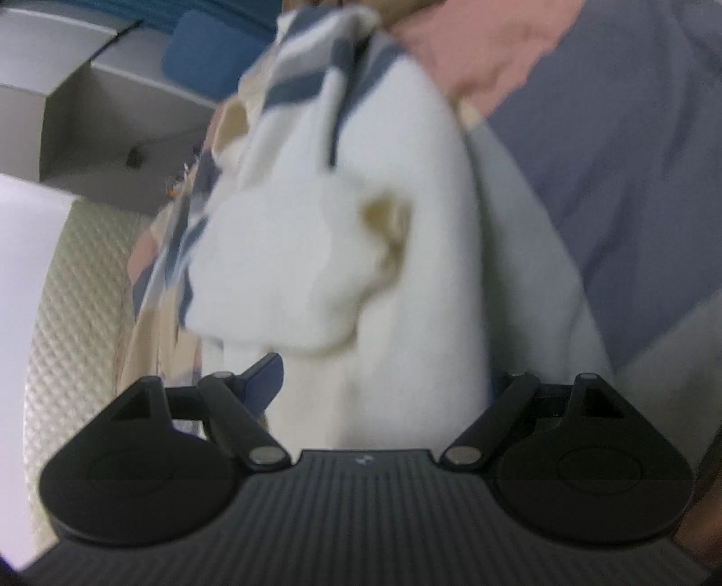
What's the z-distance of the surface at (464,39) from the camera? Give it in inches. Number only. 7.3
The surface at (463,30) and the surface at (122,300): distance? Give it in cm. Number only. 132.7
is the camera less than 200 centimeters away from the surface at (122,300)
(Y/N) Y
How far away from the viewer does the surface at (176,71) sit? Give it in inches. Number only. 45.8
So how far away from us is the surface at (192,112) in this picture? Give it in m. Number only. 1.356
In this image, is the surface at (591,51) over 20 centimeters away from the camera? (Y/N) N
